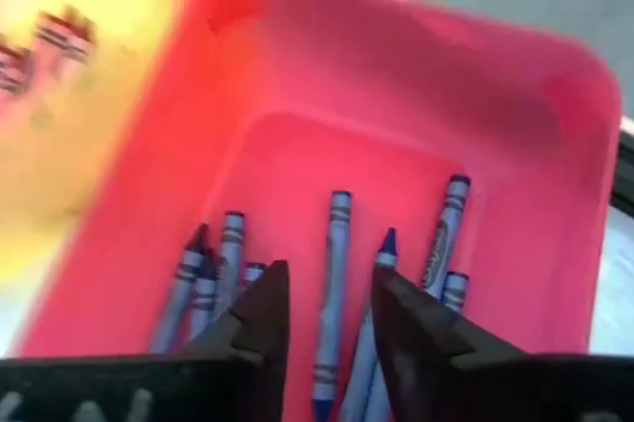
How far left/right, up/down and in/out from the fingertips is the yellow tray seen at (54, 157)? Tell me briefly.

The yellow tray seen at (54, 157) is 11 cm left, 2 cm up and 7 cm forward.

